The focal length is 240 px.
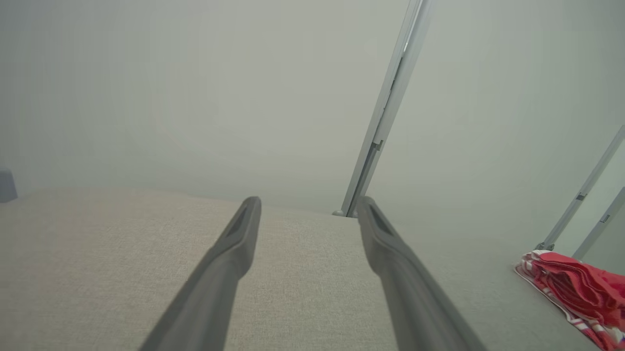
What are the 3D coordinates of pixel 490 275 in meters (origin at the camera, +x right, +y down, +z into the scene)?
(0.314, 0.159, 0.424)

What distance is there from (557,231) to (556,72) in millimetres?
718

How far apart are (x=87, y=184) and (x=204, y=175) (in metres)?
0.307

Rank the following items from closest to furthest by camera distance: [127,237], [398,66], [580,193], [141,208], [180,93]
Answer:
[127,237]
[141,208]
[180,93]
[398,66]
[580,193]

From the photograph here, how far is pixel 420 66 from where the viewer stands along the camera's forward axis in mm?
684

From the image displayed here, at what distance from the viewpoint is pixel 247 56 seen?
0.586 metres

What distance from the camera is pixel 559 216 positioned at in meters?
1.026

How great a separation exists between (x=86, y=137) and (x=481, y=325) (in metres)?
0.893

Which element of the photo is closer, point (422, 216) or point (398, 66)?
point (398, 66)

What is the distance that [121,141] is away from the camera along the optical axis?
0.605 metres

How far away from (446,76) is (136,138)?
0.878 metres

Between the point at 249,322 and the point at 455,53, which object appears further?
the point at 455,53

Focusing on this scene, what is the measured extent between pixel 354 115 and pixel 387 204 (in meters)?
0.344

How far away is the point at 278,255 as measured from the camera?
329 mm

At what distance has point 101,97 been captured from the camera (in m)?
0.554

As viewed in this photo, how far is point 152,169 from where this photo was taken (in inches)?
25.57

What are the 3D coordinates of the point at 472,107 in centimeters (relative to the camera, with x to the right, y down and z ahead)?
(50.2, -25.2, 75.8)

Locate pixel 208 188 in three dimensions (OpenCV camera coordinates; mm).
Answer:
(-312, 7, 705)

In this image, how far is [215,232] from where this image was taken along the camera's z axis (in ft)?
1.142

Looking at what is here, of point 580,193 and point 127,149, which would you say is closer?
point 127,149

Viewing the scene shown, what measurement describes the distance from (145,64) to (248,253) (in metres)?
0.673

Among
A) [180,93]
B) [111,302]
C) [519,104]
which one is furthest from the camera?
[519,104]

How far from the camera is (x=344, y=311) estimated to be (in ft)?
0.880
